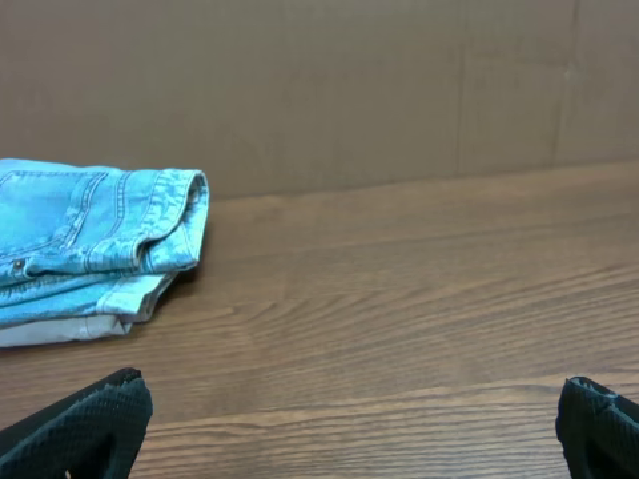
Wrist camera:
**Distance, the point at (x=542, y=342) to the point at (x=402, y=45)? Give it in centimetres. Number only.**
39.5

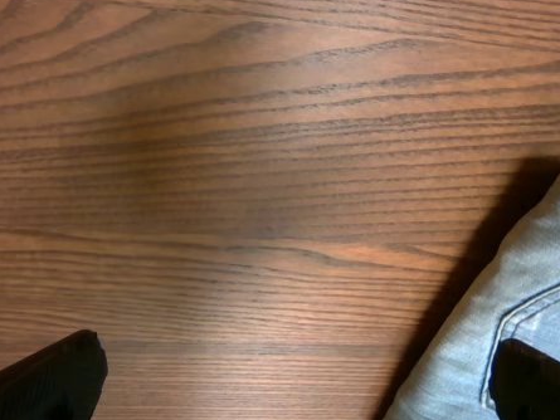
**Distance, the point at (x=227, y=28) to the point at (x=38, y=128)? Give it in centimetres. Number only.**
11.3

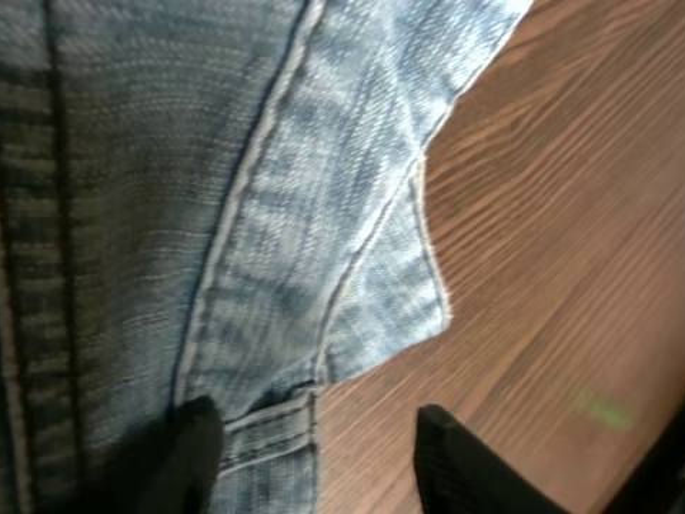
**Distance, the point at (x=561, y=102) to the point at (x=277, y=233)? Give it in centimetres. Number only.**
12.3

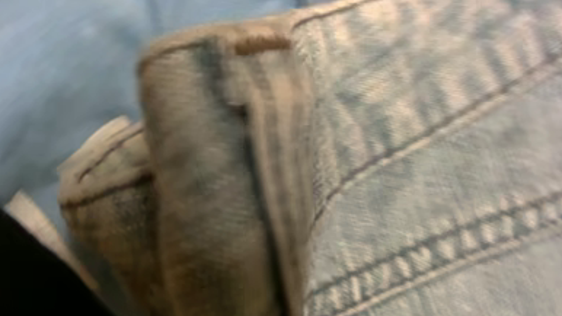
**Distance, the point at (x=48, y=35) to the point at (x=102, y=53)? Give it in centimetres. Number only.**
1.3

